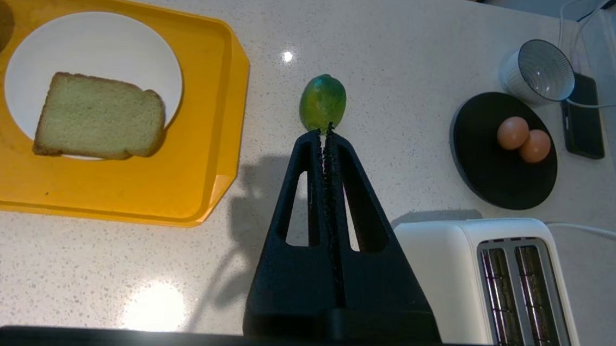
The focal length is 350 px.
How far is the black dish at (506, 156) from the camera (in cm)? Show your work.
True size: about 20.4 cm
Edge pixels: (468, 99), (538, 204)
Apparent size = sqrt((538 - 468)^2 + (204 - 99)^2) = 126 px
Distance from the camera = focal length * true size / apparent size = 350 * 20.4 / 126 = 56.7 cm
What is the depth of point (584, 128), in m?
0.640
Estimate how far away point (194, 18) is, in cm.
50.0
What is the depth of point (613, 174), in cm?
63.9
